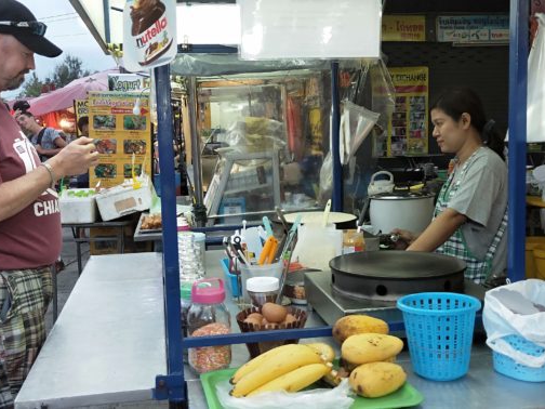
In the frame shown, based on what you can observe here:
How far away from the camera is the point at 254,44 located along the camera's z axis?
2417 millimetres

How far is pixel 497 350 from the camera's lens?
1613 mm

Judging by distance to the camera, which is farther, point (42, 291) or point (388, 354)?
point (42, 291)

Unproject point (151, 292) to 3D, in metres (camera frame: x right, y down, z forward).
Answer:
(-0.54, 0.39, 2.67)

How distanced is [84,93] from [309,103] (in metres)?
10.5

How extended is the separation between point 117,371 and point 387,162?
330 inches

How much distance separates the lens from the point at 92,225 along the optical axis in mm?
5392

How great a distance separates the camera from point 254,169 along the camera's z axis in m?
4.87

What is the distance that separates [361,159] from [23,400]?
367cm

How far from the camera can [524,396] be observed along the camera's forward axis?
151 centimetres

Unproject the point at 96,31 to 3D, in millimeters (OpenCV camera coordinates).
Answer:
(-1160, -1139, 3976)

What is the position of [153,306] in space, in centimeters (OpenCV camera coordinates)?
(-48, 41, 244)

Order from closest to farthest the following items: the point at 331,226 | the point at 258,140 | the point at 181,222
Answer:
the point at 331,226, the point at 181,222, the point at 258,140

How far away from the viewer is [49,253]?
7.37 feet

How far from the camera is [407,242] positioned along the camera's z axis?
3048 mm

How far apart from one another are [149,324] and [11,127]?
2.84ft

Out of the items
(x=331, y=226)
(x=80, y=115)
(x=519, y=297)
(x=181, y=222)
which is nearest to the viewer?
(x=519, y=297)

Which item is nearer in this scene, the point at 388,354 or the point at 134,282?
the point at 388,354

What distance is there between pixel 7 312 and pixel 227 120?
3.90 m

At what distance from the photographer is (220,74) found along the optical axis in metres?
4.71

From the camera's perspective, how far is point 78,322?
2.24 meters

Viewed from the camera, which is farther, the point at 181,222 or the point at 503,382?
the point at 181,222

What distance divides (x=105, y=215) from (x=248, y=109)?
1.65 m
